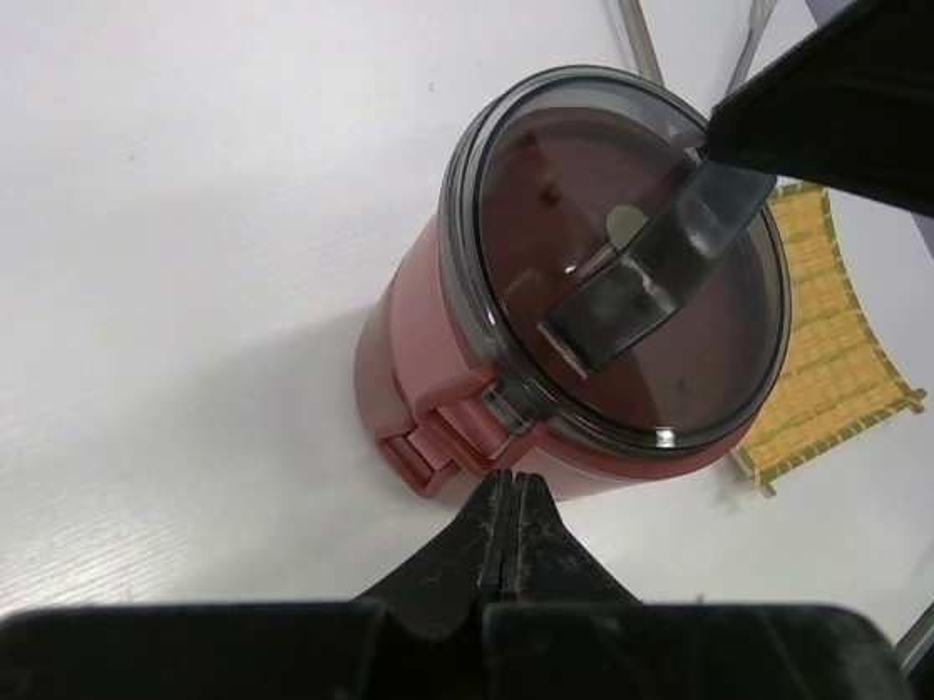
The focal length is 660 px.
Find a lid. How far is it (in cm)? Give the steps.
Pixel: (578, 158)
Edge pixels: (514, 87), (709, 445)
Span in pixels = √((709 − 514)² + (445 − 87)²) = 408 px
True span ≈ 13.9 cm
Depth = focal length × true span / span in pixels = 660 × 13.9 / 408 = 22.5 cm
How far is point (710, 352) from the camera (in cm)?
24.4
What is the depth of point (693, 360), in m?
0.239
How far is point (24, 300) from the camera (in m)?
0.291
